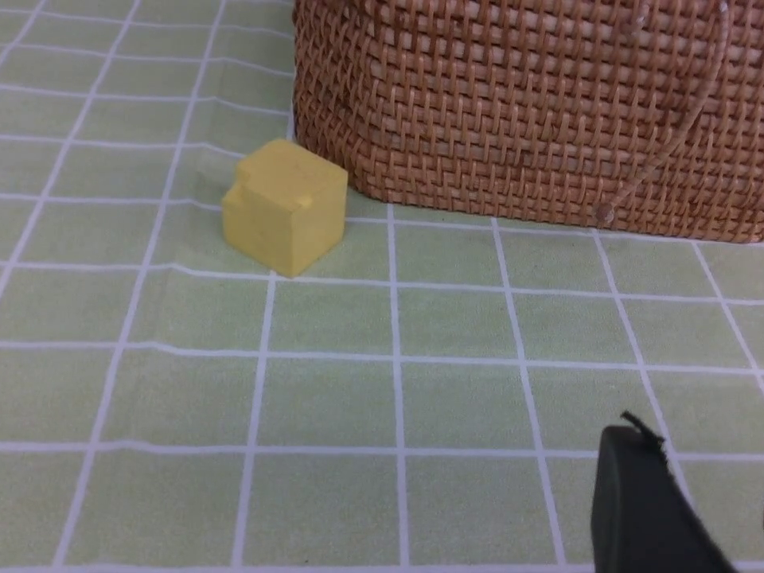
With the gripper opened to 100 millimetres, will the yellow cube at pixel [282, 204] fit between the fingers? Answer yes or no. Yes.
